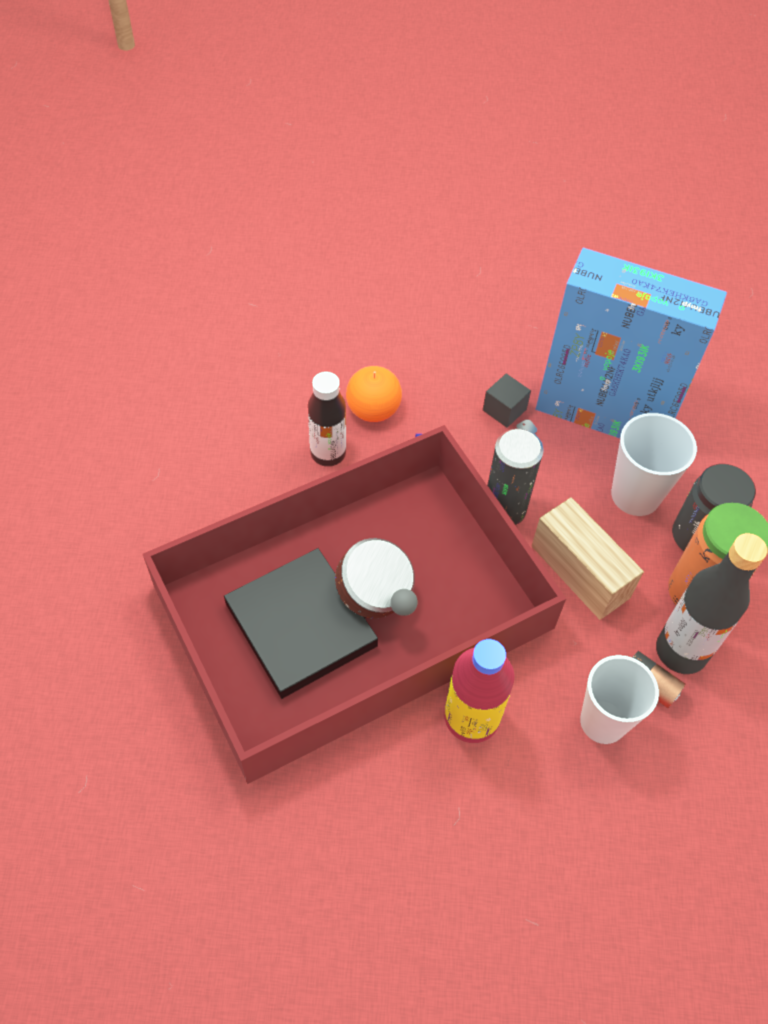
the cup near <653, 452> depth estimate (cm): 123
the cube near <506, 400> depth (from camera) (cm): 128
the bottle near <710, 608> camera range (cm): 101
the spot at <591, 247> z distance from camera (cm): 148
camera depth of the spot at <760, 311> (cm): 142
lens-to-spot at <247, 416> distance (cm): 130
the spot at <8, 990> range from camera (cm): 95
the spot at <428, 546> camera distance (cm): 121
